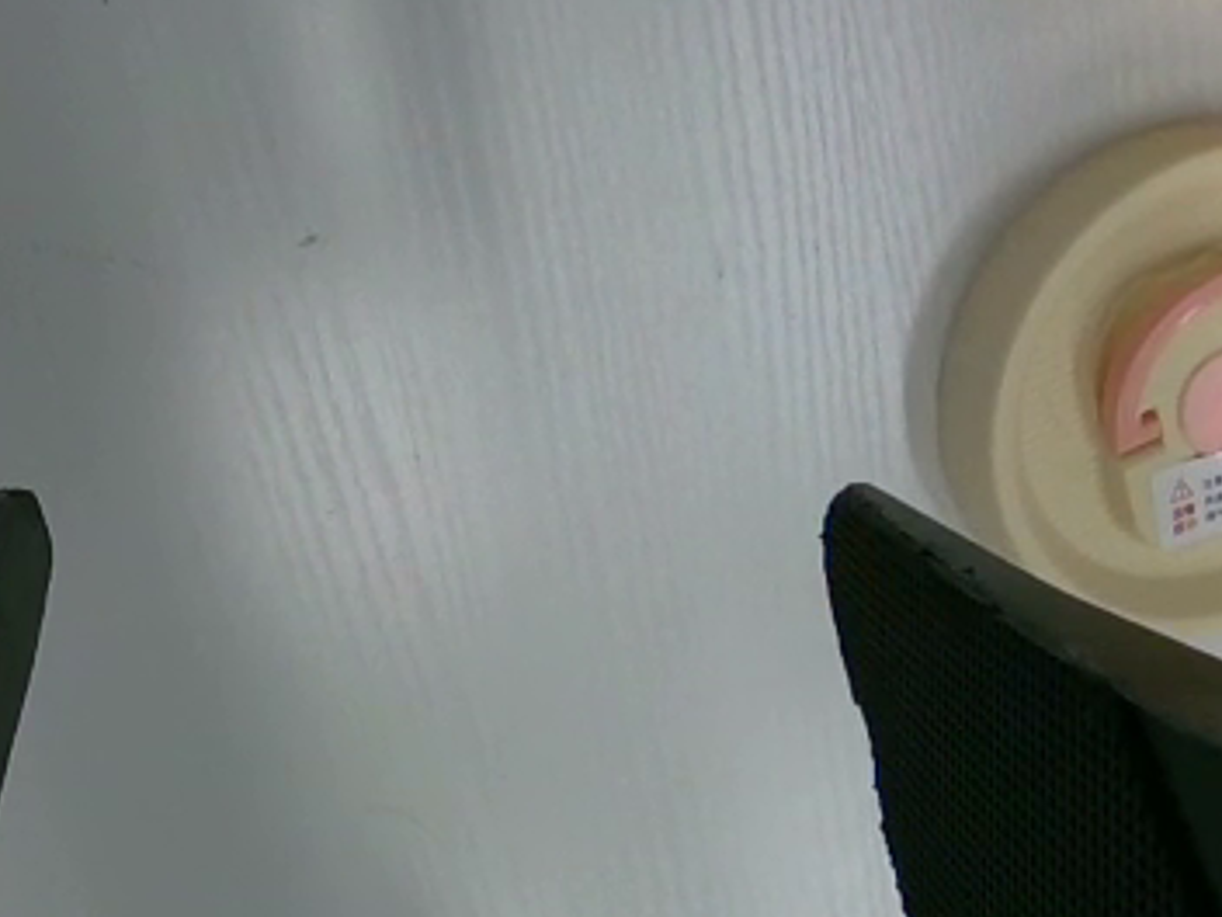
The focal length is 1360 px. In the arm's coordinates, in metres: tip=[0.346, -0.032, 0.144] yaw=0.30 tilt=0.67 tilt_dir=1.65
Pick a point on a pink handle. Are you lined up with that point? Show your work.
Pink handle: pixel (1133, 422)
Going straight down, the gripper lands at: (322, 307)
Offset right in the picture: about 0.172 m
Offset up in the picture: about -0.029 m
Picture right, in the arm's axes = (cos(yaw), sin(yaw)) = (cos(0.30), sin(0.30)) = (0.955, 0.296)
Picture up, in the arm's axes = (-sin(yaw), cos(yaw)) = (-0.296, 0.955)
Move = offset right * picture right + offset up * picture up = 0.172 * (0.955, 0.296) + (-0.029) * (-0.296, 0.955) = (0.173, 0.023) m
New position = tip + move = (0.346, -0.032) + (0.173, 0.023) = (0.519, -0.009) m
Length of the move = sqrt(0.173^2 + 0.023^2) = 0.175 m
Lined up (within 0.02 m)? 0.175 >= 0.02, so no
